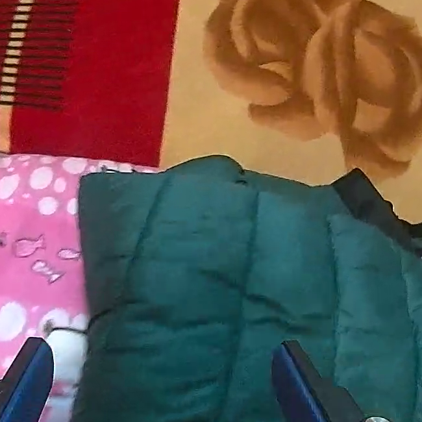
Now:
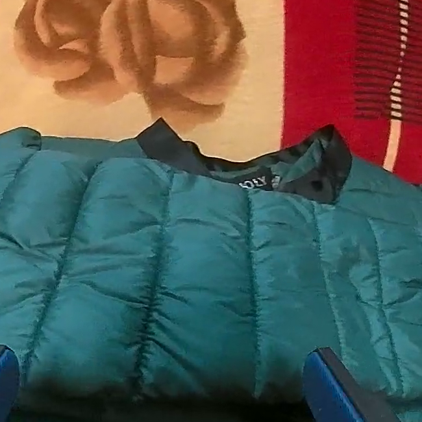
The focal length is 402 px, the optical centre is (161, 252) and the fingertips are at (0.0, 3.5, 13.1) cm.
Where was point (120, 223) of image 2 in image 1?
[380, 301]
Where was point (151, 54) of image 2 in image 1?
[353, 96]
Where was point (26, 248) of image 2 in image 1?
[295, 320]
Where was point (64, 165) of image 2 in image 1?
[307, 220]
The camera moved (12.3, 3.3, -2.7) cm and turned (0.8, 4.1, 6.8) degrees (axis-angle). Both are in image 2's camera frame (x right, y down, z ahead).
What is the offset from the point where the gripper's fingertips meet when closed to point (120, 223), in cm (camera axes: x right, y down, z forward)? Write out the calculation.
In image 1: (380, 301)
Lens distortion: too large to triangulate
Estimated depth: about 21.7 cm
Right of the camera = (x - centre x) * depth / focal length = (120 - 161) * 21.7 / 402 = -2.2 cm
Down from the camera = (y - centre y) * depth / focal length = (223 - 252) * 21.7 / 402 = -1.6 cm
Offset = (right, down, depth) - fingertips = (-2.2, -1.6, 21.7) - (0.0, 3.5, 13.1) = (-2.2, -5.1, 8.6) cm
Would closing now pinch that exact spot? no
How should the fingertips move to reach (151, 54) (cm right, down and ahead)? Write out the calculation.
In image 1: (353, 96)
Lens distortion: too large to triangulate
Estimated depth: about 30.9 cm
Right of the camera: about -0.8 cm
Down from the camera: about -16.6 cm
Offset = (right, down, depth) - fingertips = (-0.8, -16.6, 30.9) - (0.0, 3.5, 13.1) = (-0.8, -20.1, 17.8) cm
Would closing now pinch that exact spot? no
